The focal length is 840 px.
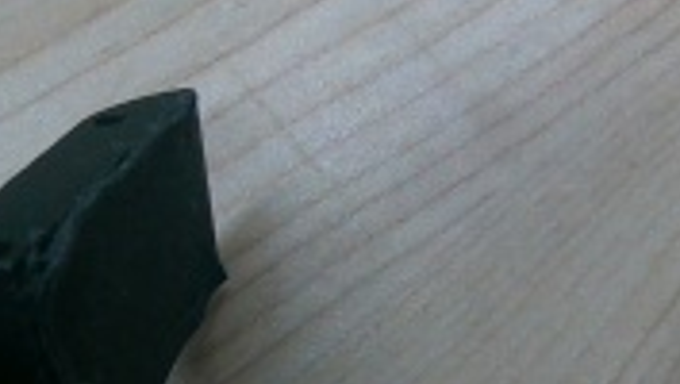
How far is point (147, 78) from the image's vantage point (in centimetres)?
11.7

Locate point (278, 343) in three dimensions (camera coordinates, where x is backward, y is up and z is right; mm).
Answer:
(-100, -18, -7)

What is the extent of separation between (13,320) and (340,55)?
6.2 centimetres

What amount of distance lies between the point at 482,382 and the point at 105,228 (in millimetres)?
46

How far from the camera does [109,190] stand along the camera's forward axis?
7.2 centimetres

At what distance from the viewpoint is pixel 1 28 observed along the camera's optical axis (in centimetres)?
12.3

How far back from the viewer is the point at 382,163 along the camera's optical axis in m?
0.107

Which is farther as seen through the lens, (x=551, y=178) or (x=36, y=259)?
(x=551, y=178)

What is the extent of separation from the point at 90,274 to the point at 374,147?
47 millimetres

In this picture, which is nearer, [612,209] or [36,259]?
[36,259]

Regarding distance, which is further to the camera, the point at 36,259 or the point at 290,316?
the point at 290,316

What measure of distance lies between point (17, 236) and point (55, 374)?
0.034ft

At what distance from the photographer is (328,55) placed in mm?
114

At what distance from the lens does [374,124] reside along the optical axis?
4.30 inches

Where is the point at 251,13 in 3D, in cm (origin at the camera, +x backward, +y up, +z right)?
(-11.9, 2.5, -1.2)

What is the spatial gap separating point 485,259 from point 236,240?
31 mm

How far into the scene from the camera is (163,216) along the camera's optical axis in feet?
0.265

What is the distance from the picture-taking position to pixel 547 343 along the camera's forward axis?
0.312 feet

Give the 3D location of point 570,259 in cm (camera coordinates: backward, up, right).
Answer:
(-9.8, -0.8, 2.8)

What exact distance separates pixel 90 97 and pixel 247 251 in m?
0.031

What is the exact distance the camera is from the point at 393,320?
9.9 centimetres
